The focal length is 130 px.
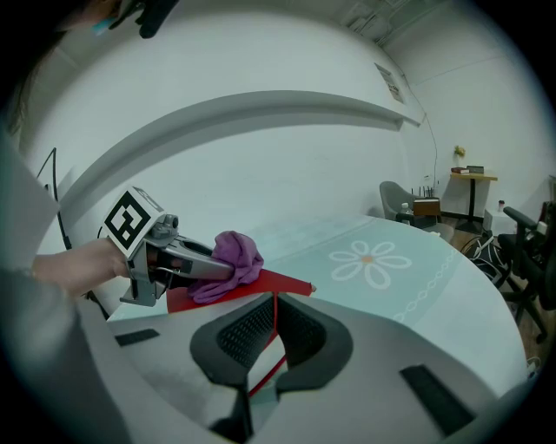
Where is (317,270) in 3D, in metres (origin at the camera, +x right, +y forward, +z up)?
(0.079, 0.248, -0.091)

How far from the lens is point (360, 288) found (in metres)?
0.169

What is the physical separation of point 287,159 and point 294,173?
0.333 feet

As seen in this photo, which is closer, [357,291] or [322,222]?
[357,291]

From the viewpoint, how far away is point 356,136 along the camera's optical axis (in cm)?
88.0

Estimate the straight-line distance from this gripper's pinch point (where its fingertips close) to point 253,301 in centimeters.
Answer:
2.0

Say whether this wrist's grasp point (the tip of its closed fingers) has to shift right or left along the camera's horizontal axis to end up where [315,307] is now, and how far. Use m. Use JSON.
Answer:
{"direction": "right", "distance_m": 0.033}

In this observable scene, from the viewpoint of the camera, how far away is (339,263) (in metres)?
0.245

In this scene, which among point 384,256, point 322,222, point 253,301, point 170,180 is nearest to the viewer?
point 253,301

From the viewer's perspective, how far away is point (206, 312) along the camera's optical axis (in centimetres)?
6.9

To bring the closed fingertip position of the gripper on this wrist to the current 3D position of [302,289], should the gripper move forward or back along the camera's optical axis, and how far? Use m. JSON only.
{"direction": "forward", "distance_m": 0.039}

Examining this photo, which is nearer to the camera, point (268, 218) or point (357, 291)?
point (357, 291)

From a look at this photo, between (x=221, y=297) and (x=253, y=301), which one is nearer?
(x=253, y=301)

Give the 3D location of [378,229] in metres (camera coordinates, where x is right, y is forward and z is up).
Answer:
(0.278, 0.312, -0.013)

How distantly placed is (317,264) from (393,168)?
154.7 cm

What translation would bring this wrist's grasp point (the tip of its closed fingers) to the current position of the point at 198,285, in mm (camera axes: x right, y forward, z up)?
(-117, 70, -43)

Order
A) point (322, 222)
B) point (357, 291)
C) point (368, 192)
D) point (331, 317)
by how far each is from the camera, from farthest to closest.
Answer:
1. point (368, 192)
2. point (322, 222)
3. point (357, 291)
4. point (331, 317)

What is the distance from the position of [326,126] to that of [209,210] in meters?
0.979

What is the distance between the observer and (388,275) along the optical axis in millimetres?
166

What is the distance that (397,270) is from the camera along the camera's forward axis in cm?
16.7

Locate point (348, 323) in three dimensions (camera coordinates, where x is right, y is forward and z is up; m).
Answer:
(0.044, 0.064, -0.062)

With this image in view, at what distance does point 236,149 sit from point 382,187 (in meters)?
1.011

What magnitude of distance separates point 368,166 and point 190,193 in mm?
1359

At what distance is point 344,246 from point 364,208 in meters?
0.949

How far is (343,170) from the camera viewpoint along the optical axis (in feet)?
2.919

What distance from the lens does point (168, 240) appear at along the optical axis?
151mm

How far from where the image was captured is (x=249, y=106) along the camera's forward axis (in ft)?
1.990
